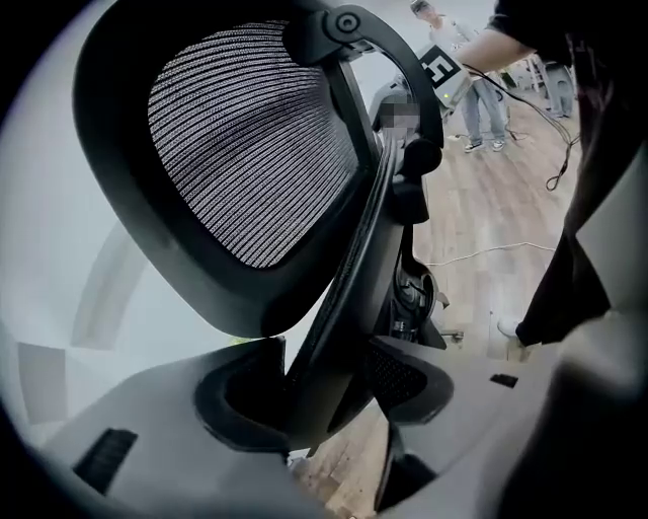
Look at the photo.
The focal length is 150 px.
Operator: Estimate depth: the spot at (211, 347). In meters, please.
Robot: 0.653 metres
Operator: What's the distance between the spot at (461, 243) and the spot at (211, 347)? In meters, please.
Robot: 1.685 metres
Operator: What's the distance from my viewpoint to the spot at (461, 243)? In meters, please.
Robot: 0.851 metres
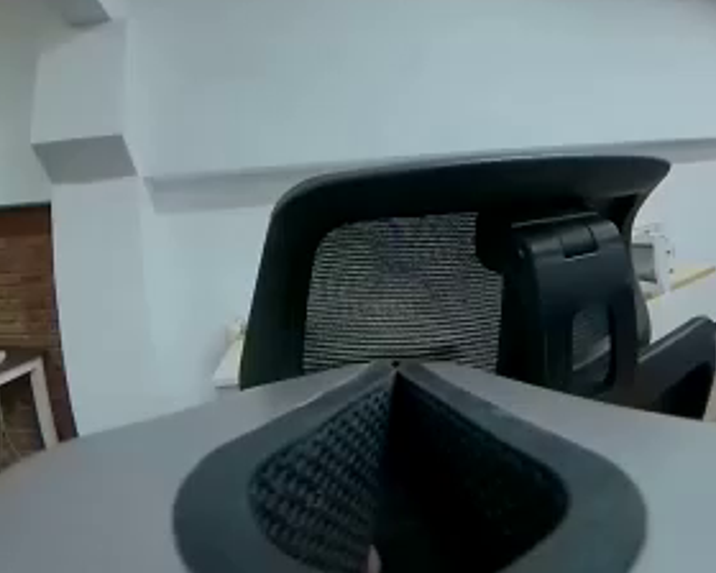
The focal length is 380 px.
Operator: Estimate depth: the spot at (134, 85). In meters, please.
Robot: 1.450 metres
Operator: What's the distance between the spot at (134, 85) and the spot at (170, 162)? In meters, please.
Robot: 0.398 metres
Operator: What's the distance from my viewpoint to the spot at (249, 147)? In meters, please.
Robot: 1.605 metres
